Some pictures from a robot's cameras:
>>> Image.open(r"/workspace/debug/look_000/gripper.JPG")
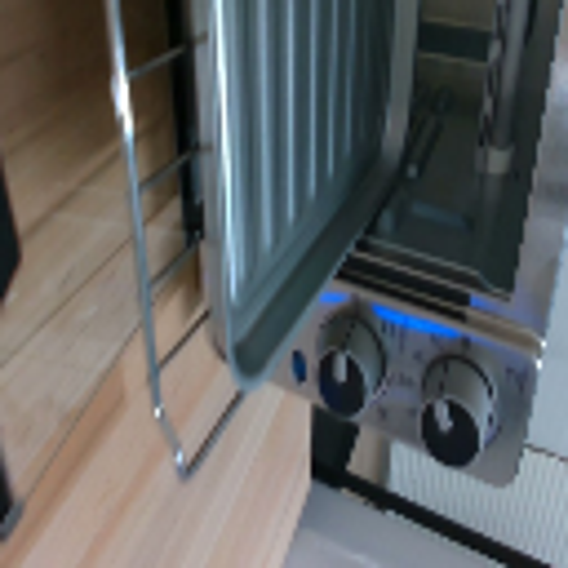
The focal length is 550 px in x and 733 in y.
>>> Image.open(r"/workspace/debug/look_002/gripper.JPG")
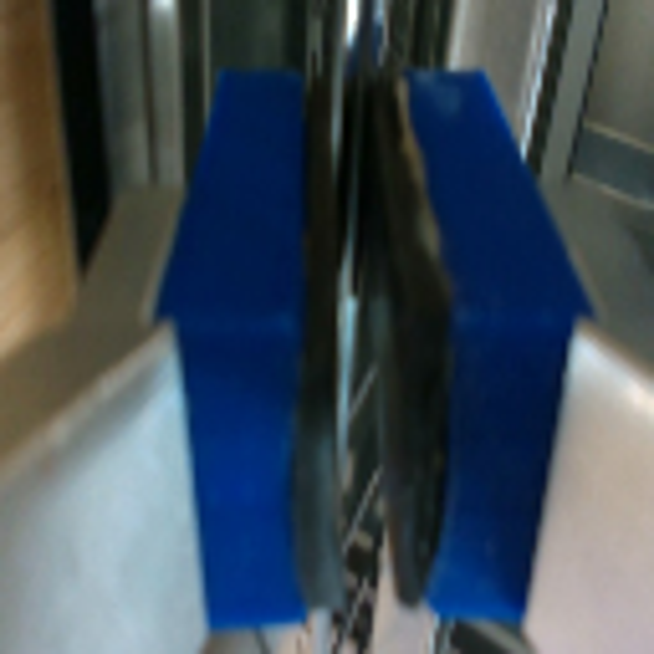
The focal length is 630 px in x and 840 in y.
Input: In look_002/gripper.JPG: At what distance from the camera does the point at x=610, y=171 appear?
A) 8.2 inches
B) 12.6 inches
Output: B)
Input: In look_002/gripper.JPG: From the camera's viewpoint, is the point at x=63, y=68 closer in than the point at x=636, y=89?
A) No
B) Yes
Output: B)
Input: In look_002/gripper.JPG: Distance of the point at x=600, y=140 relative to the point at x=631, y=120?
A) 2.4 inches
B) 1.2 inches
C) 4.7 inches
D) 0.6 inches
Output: D)
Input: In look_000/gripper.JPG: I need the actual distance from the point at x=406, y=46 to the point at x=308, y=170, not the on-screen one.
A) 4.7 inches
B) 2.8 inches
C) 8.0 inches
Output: A)
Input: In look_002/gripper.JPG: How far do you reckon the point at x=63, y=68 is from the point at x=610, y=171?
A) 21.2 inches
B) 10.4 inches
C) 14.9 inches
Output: B)
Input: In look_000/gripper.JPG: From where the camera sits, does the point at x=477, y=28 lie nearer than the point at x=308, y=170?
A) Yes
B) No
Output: B)
